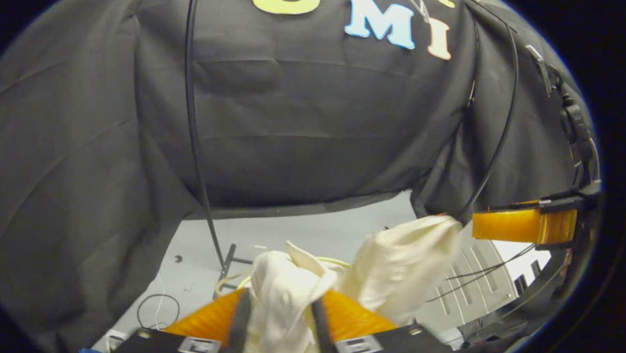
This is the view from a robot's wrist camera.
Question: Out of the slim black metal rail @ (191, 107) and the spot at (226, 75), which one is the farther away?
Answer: spot at (226, 75)

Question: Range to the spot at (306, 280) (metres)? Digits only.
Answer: 0.128

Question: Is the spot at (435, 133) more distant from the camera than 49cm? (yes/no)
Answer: Yes.

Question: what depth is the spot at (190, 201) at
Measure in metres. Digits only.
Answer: 0.999

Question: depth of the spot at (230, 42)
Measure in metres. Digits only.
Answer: 0.628

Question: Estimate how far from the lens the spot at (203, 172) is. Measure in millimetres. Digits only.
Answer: 964

